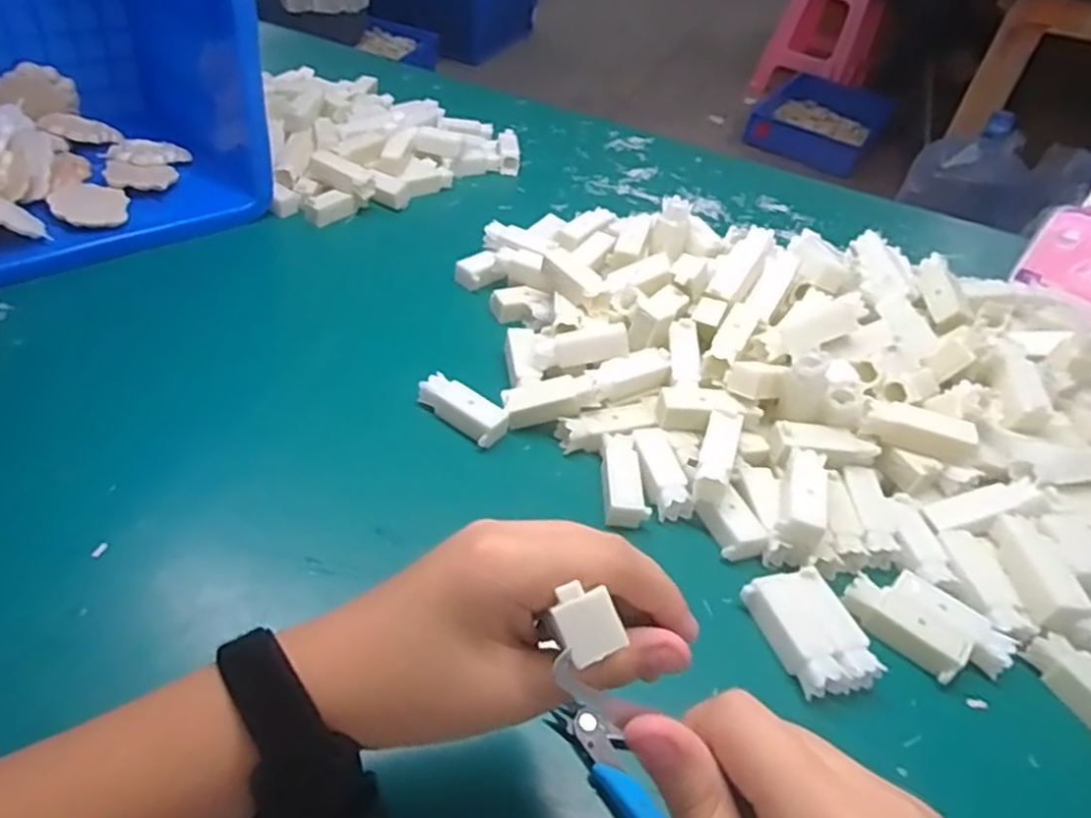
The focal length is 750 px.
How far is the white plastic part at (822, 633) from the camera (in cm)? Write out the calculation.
Opposite edges: (771, 574), (853, 691)
Real size ≈ 7.4 cm
Apparent size = √((853 − 771)² + (691 − 574)²) = 143 px
Distance from the camera = focal length × real size / apparent size = 750 × 7.4 / 143 = 38.8 cm
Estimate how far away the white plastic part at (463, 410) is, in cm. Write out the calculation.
Opposite edges: (422, 380), (501, 437)
Real size ≈ 6.4 cm
Apparent size = √((501 − 422)² + (437 − 380)²) = 97 px
Distance from the camera = focal length × real size / apparent size = 750 × 6.4 / 97 = 49.5 cm
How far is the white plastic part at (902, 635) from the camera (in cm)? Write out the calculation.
Opposite edges: (848, 585), (964, 666)
Real size ≈ 7.5 cm
Apparent size = √((964 − 848)² + (666 − 585)²) = 141 px
Distance from the camera = focal length × real size / apparent size = 750 × 7.5 / 141 = 39.9 cm
